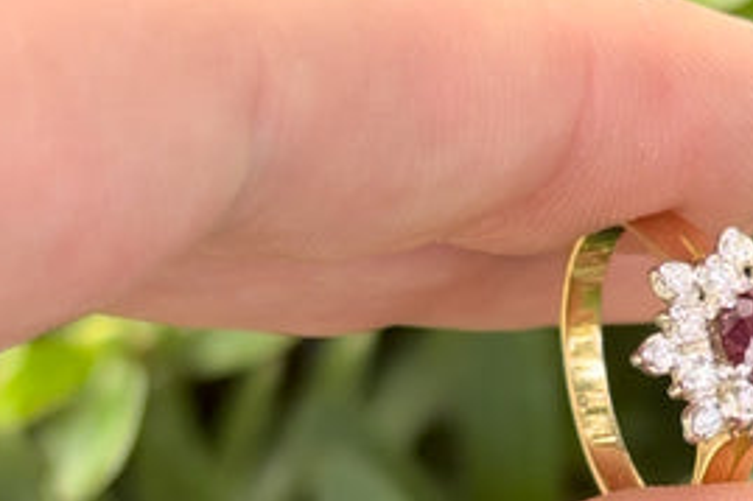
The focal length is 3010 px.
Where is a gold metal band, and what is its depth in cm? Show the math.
Pixel: (594, 370)
Opposite edges: (603, 233), (642, 485)
Apparent span = sqrt((642 - 603)^2 + (485 - 233)^2) = 255 px
Real span ≈ 1.7 cm
Depth = focal length * real span / apparent span = 3010 * 1.7 / 255 = 20.1 cm
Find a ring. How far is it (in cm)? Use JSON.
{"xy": [709, 345], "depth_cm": 19.8}
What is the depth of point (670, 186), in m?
0.220
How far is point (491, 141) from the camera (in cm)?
20.8
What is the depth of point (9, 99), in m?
0.173
